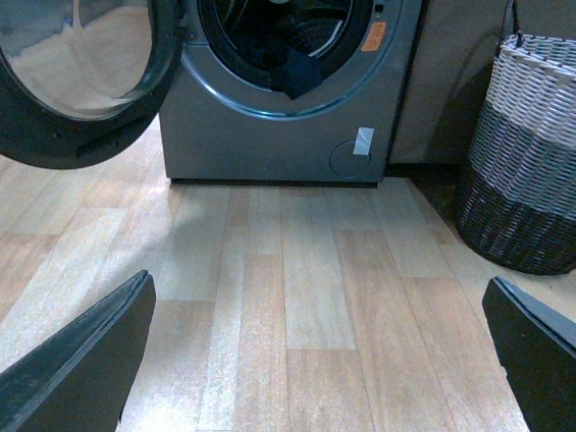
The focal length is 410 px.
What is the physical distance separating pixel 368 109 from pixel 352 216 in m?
0.281

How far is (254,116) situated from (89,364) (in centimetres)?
100.3

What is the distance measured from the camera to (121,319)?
0.083 m

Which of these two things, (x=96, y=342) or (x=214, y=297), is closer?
(x=96, y=342)

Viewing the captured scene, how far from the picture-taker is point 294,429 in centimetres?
61.9

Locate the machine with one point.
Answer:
[257, 141]

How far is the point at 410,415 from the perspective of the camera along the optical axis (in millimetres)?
650

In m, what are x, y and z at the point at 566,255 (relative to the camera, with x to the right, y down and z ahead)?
(0.613, 0.086, 0.903)

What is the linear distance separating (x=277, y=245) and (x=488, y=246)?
0.503m

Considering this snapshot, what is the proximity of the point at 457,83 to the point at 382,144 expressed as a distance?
0.767 feet

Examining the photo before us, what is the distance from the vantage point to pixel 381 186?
4.024 feet

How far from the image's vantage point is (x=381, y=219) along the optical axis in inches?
43.32

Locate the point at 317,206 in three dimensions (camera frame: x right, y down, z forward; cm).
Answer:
(8.1, -2.7, 112.4)

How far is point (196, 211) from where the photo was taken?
1.064m

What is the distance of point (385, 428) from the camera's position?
2.061 feet

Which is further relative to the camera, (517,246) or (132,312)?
(517,246)

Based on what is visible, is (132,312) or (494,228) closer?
(132,312)

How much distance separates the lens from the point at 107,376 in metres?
0.080
